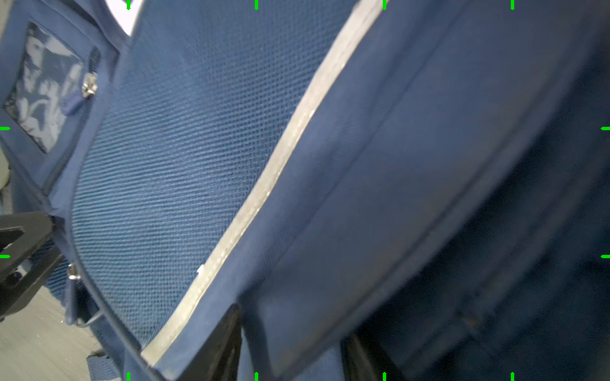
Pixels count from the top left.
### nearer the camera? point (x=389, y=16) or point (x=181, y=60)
Point (x=389, y=16).

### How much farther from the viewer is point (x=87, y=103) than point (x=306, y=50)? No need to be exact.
Roughly 6 centimeters.

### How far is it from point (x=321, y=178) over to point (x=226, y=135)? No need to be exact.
Roughly 4 centimeters.

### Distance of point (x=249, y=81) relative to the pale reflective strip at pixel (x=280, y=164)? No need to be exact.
Roughly 3 centimeters.

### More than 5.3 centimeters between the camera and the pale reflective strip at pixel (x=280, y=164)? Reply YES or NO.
YES.

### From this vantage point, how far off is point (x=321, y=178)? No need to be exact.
Roughly 8 centimeters.

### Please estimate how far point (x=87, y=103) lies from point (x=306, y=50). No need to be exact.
Roughly 15 centimeters.

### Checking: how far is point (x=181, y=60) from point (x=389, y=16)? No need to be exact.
Roughly 8 centimeters.

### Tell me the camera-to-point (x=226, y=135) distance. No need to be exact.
Roughly 9 centimeters.

